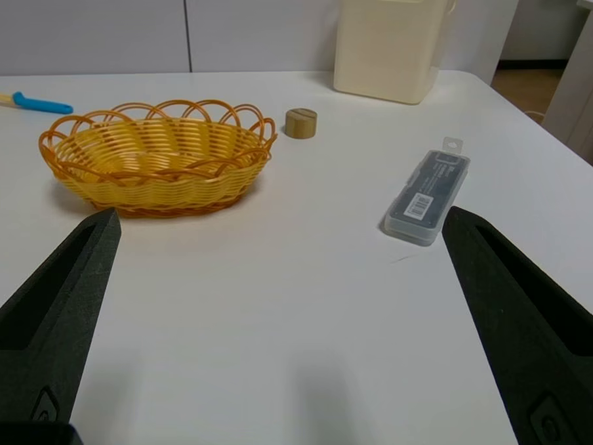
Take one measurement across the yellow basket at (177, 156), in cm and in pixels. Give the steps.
Real size ≈ 16.0 cm
Edge pixels: (49, 166), (269, 152)
Size in the image = √((269 − 49)² + (166 − 152)²) = 220 px
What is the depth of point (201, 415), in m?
0.202
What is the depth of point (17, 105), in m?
0.517
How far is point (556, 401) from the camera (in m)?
0.072
